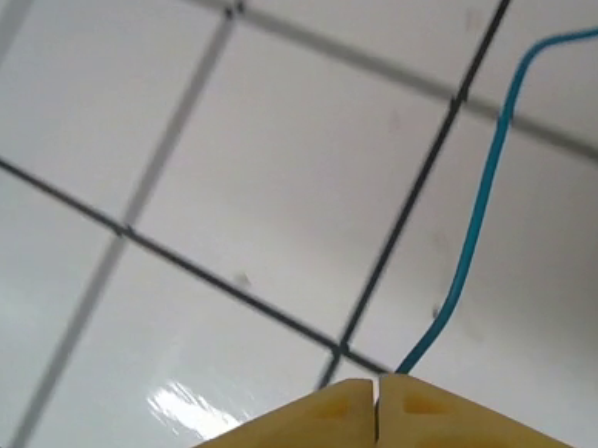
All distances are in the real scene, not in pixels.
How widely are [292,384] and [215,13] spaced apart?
15.0cm

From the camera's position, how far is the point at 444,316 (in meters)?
0.210

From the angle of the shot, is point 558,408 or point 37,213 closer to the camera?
point 558,408

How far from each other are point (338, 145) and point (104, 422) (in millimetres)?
139

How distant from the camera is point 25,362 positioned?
0.260 m

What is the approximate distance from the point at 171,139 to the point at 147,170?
0.016 meters

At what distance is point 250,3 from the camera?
24.6 centimetres

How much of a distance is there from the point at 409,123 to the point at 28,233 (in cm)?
16.4

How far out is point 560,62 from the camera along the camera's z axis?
0.674 ft

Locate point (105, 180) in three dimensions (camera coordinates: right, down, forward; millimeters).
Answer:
(-79, -18, 258)

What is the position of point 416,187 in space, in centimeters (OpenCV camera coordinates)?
(4.3, -1.3, 21.7)

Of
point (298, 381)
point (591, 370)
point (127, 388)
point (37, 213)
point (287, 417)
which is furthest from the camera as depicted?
point (37, 213)

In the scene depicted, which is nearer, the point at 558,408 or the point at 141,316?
the point at 558,408

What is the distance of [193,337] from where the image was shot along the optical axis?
0.782 feet

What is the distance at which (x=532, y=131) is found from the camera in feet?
0.676

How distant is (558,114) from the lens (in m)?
0.204

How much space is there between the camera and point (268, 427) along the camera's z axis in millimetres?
77

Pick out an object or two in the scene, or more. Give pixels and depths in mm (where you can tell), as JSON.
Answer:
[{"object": "white tiled table", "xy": [104, 119], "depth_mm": 261}, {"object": "thin blue cable", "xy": [487, 173]}]
